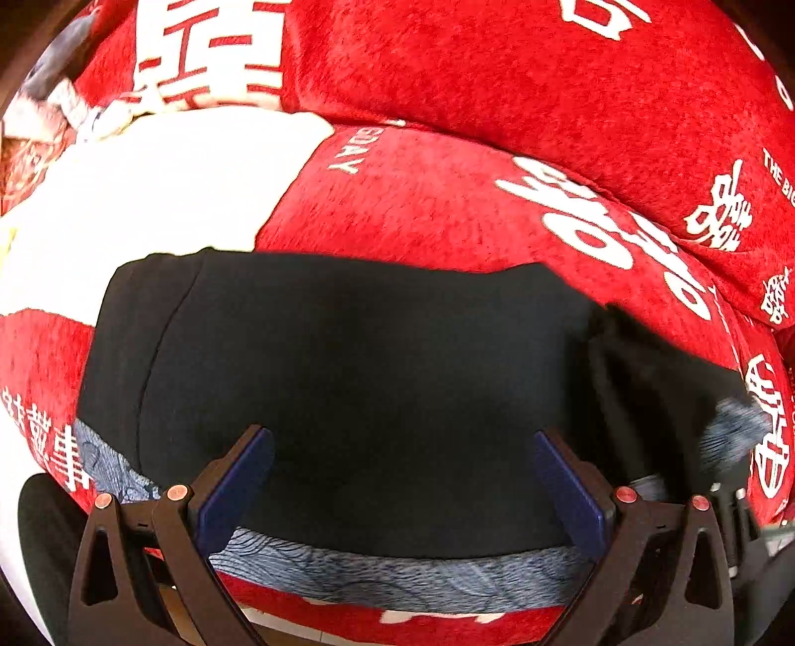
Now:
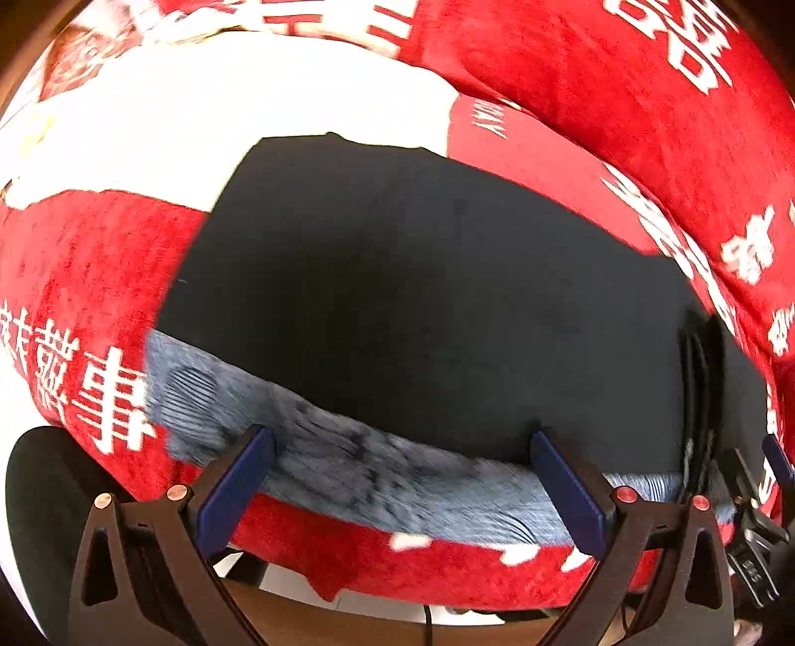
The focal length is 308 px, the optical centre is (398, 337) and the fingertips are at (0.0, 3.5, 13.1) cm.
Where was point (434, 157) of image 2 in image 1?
[215, 255]
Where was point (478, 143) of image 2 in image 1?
[315, 195]
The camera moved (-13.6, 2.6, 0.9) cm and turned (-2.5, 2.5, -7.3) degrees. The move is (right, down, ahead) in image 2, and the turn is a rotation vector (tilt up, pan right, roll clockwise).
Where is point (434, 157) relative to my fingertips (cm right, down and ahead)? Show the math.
Same point in image 1: (215, 255)
Lens distortion: too large to triangulate
Depth by eye ≈ 15.0 cm
Right of the camera ≈ 2.0 cm
Down from the camera ≈ -10.1 cm
From the fingertips = (right, down, depth) − fingertips = (2.0, -10.1, 15.0) − (0.0, 3.5, 13.1) = (2.0, -13.6, 1.9) cm
Between the fingers? no
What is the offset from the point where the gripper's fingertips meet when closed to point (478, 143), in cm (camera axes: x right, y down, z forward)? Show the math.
Same point in image 1: (315, 195)
Lens distortion: too large to triangulate
Depth by eye ≈ 22.3 cm
Right of the camera ≈ 7.0 cm
Down from the camera ≈ -16.8 cm
From the fingertips = (right, down, depth) − fingertips = (7.0, -16.8, 22.3) − (0.0, 3.5, 13.1) = (7.0, -20.3, 9.2) cm
Between the fingers? no
